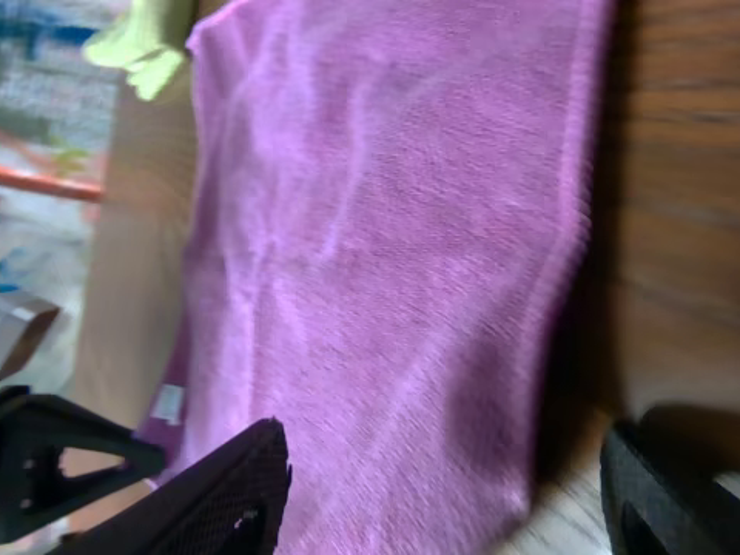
Would the tool's pointing direction hit within 24 mm of the purple cloth located at [395, 113]?
Nope.
what's the forward distance to the purple cloth located at [395, 113] from the fingertips along the gripper's pointing direction
Answer in millimetres. Roughly is fine.
94 mm.
distance from fingertips to the white tag located at [165, 409]? Answer in millimetres. Roughly is fine.
274 mm.
